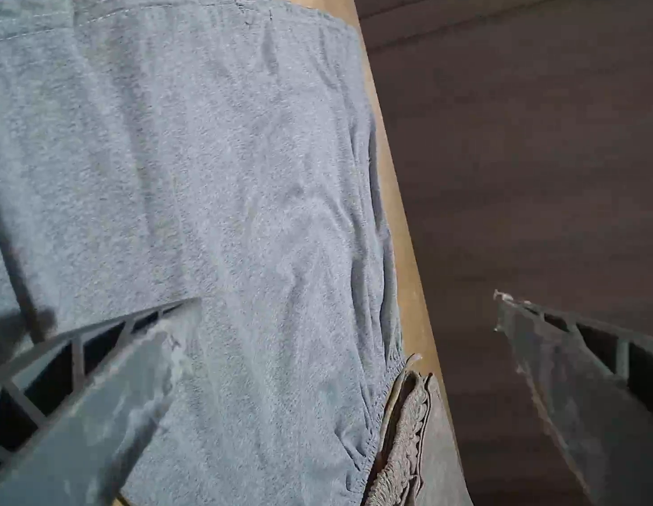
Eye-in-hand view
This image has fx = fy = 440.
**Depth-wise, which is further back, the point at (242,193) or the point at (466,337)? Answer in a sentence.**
Comparing how far the point at (242,193) and the point at (466,337) are from the camera, the farther is the point at (466,337).

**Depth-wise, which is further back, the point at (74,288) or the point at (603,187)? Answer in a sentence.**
Comparing how far the point at (74,288) and the point at (603,187) are from the camera, the farther is the point at (603,187).

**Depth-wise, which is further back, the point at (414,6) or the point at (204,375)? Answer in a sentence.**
Comparing how far the point at (414,6) and the point at (204,375) are from the camera, the farther is the point at (414,6).

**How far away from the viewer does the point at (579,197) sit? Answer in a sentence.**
The z-distance from the camera to the point at (579,197) is 39.6 in.

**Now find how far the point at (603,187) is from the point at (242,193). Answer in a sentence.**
The segment joining the point at (242,193) and the point at (603,187) has a length of 39.9 in.

